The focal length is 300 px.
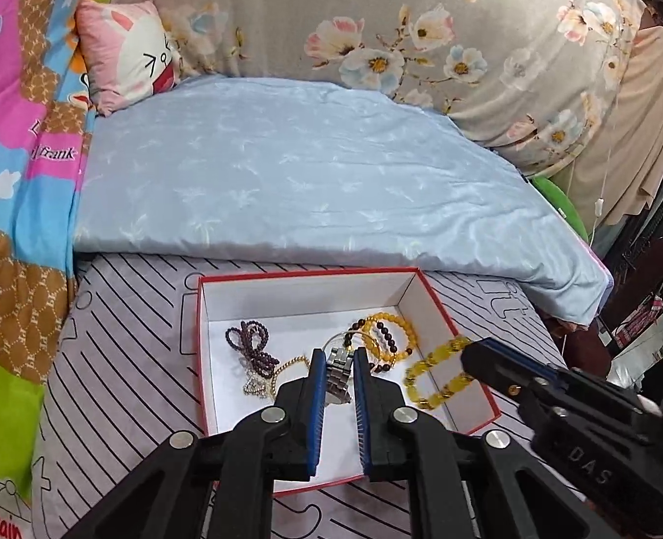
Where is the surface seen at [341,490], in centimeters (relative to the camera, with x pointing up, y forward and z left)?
(-18.2, 20.0, -0.7)

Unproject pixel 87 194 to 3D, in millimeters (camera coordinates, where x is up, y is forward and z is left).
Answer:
(111, 319, 351)

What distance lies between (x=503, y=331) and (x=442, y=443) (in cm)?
37.9

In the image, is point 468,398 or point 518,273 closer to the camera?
point 468,398

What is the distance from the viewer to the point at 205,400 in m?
0.18

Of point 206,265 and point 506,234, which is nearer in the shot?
point 206,265

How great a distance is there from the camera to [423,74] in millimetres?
894

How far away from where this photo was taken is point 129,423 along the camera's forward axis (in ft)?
0.62

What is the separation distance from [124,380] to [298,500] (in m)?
0.18

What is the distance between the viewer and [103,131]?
1.497 ft

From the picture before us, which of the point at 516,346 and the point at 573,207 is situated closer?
the point at 516,346

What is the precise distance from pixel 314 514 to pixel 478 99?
1277mm

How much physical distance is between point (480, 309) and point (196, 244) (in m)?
0.39

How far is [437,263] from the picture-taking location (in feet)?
1.34

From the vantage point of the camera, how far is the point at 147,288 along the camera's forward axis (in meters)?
0.29

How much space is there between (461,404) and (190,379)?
0.26m

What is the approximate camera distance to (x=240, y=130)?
0.55m

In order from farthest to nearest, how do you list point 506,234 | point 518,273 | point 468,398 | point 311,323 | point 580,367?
1. point 580,367
2. point 506,234
3. point 518,273
4. point 311,323
5. point 468,398

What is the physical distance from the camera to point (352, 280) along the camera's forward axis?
30.7 centimetres

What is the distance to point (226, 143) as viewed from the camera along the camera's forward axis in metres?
0.49

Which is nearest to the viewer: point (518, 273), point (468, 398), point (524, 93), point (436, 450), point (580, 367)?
point (436, 450)

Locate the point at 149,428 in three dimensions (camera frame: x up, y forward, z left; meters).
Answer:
(-0.133, 0.194, 0.155)

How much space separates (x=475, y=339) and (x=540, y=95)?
109.1 centimetres
